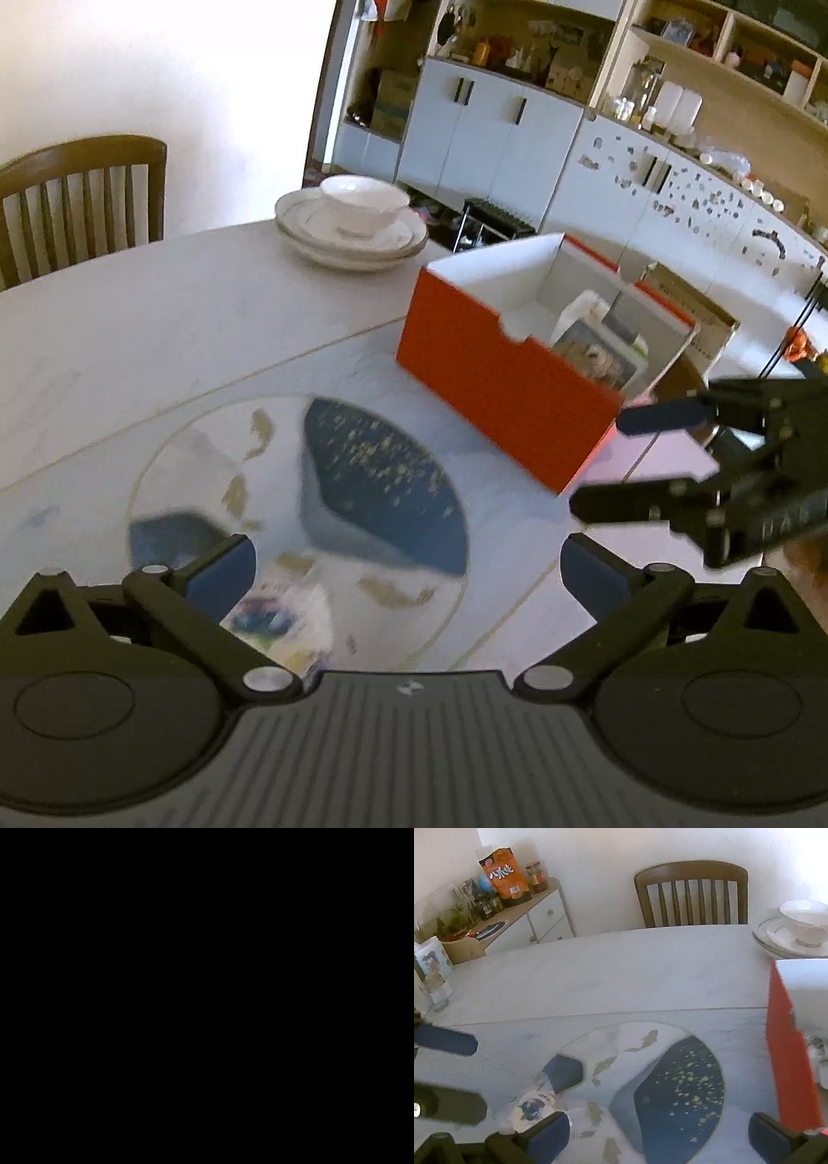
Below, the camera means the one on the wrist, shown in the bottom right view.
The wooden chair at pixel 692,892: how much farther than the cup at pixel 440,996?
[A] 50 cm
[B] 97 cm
[A]
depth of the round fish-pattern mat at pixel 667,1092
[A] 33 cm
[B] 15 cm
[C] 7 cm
[A]
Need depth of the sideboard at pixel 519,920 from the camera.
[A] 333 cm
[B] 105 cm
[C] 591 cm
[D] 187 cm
[B]
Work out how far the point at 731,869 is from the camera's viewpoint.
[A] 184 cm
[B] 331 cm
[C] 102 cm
[C]
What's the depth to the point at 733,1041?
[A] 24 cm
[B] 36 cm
[B]
